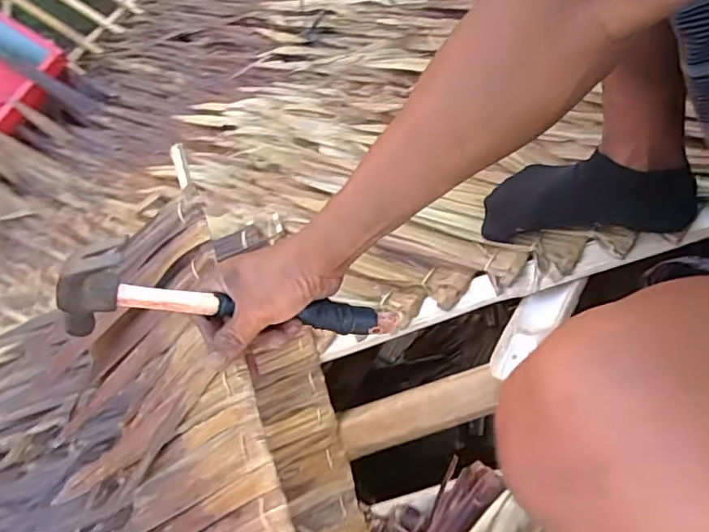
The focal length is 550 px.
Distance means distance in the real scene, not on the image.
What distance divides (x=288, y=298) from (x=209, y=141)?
77.0cm

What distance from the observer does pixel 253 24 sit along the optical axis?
1.251 meters

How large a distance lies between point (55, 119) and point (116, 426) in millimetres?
910

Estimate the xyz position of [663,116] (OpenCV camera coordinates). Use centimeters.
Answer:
(27.9, -13.5, 49.6)

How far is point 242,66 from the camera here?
1.206 metres

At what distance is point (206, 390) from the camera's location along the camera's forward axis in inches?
17.79

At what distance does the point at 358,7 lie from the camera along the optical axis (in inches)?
42.75

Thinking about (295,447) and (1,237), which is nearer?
(295,447)

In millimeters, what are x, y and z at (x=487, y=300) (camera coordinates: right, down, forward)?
(160, 42, 664)

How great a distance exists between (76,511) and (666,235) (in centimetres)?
83.2

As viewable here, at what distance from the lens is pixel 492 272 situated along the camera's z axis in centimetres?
67.2

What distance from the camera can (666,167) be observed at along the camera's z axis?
1.741 ft

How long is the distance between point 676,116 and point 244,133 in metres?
0.727

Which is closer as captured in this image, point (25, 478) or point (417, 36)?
point (25, 478)

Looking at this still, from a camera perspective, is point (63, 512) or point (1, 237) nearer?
point (63, 512)

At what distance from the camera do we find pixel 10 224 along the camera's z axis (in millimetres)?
1241

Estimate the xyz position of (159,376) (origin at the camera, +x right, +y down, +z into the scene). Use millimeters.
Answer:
(-184, 104, 518)

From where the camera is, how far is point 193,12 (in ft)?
4.798

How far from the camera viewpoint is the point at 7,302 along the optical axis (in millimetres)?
1086

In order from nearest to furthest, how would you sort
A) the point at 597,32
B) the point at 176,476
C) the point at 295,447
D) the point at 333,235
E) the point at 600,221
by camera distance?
the point at 597,32 < the point at 333,235 < the point at 176,476 < the point at 600,221 < the point at 295,447

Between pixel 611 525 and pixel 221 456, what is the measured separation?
12.15 inches

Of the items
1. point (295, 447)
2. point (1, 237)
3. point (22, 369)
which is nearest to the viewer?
point (295, 447)

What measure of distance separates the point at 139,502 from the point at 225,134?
0.714 meters
